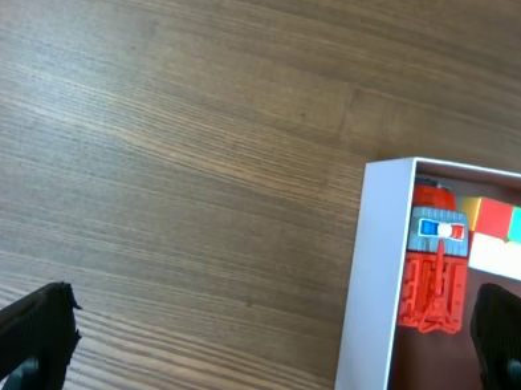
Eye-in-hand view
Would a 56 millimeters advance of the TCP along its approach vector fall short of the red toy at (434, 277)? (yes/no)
Yes
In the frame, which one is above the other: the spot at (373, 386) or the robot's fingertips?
The robot's fingertips
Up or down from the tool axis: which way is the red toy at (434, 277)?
Down
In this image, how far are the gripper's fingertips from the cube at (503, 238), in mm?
260 millimeters
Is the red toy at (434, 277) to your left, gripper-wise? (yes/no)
No
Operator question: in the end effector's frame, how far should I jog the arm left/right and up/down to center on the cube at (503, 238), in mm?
158 millimeters right, then 113 millimeters down
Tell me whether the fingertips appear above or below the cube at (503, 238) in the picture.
Below
